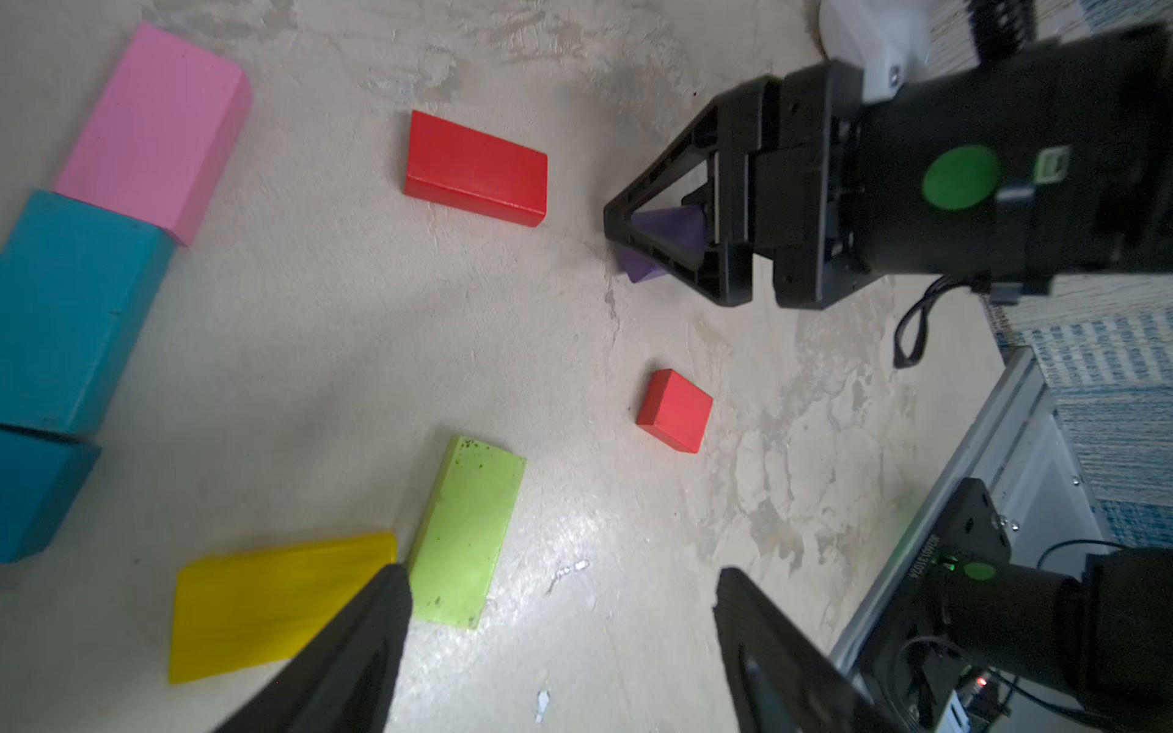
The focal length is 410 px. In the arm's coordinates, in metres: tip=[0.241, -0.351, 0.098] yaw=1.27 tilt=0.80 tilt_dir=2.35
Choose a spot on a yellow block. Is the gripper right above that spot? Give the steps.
Yellow block: pixel (266, 604)
Going straight down, the gripper lands at: (491, 536)
Error right in the picture ≈ -0.068 m
Error up in the picture ≈ -0.013 m
Picture right, in the arm's axes = (cos(yaw), sin(yaw)) = (cos(1.27), sin(1.27)) = (0.296, 0.955)
Picture up, in the arm's axes = (-sin(yaw), cos(yaw)) = (-0.955, 0.296)
Move = error right × picture right + error up × picture up = -0.068 × (0.296, 0.955) + (-0.013) × (-0.955, 0.296) = (-0.008, -0.069) m
New position = tip + move = (0.241, -0.351) + (-0.008, -0.069) = (0.233, -0.420) m
Length of the move = √((-0.008)² + (-0.069)²) = 0.069 m
Lined up (within 0.02 m)? 0.069 ≥ 0.02, so no
